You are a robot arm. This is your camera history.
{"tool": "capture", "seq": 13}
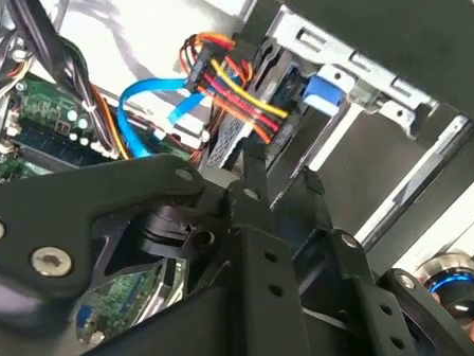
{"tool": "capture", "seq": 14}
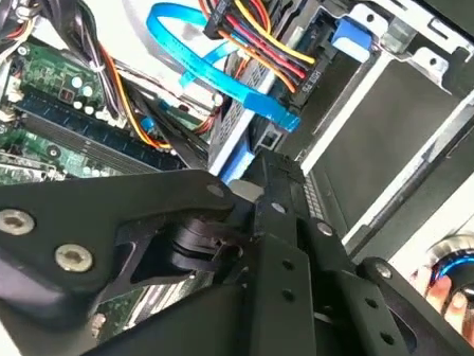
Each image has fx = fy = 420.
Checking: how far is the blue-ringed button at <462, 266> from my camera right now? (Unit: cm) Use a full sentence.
In this image, the depth of the blue-ringed button at <462, 266> is roughly 42.0 cm.

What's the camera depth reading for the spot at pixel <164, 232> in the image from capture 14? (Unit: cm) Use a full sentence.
From the lens, the spot at pixel <164, 232> in the image from capture 14 is about 10.5 cm away.

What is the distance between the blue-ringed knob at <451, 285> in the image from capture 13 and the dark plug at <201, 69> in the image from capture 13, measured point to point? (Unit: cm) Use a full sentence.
The distance separating the blue-ringed knob at <451, 285> in the image from capture 13 and the dark plug at <201, 69> in the image from capture 13 is roughly 37.4 cm.

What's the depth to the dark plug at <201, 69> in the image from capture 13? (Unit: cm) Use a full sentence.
The distance between the camera and the dark plug at <201, 69> in the image from capture 13 comes out to 19.2 cm.

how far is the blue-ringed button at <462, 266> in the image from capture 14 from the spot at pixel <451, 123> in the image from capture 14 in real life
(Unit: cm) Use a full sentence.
The vector from the spot at pixel <451, 123> in the image from capture 14 to the blue-ringed button at <462, 266> in the image from capture 14 has a length of 29.1 cm.

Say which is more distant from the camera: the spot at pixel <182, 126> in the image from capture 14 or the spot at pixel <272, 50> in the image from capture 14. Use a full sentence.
Between the spot at pixel <182, 126> in the image from capture 14 and the spot at pixel <272, 50> in the image from capture 14, the greater distance from the camera belongs to the spot at pixel <182, 126> in the image from capture 14.

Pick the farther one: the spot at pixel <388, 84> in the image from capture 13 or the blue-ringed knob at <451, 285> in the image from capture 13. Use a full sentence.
Of the spot at pixel <388, 84> in the image from capture 13 and the blue-ringed knob at <451, 285> in the image from capture 13, the one sitting further away is the blue-ringed knob at <451, 285> in the image from capture 13.

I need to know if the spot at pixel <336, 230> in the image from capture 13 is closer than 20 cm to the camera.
Yes

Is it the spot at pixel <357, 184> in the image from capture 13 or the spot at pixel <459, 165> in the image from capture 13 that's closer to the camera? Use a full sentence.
Of the two, the spot at pixel <357, 184> in the image from capture 13 and the spot at pixel <459, 165> in the image from capture 13, the one nearest the camera is the spot at pixel <459, 165> in the image from capture 13.

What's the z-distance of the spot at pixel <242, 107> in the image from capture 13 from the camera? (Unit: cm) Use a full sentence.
The spot at pixel <242, 107> in the image from capture 13 has a depth from the camera of 19.6 cm.

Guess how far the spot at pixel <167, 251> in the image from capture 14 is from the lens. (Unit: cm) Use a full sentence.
The spot at pixel <167, 251> in the image from capture 14 appears at a camera distance of 10.6 cm.

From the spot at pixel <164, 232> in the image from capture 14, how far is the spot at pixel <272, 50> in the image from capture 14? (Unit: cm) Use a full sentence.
As the crow flies, the spot at pixel <164, 232> in the image from capture 14 to the spot at pixel <272, 50> in the image from capture 14 is 11.1 cm.

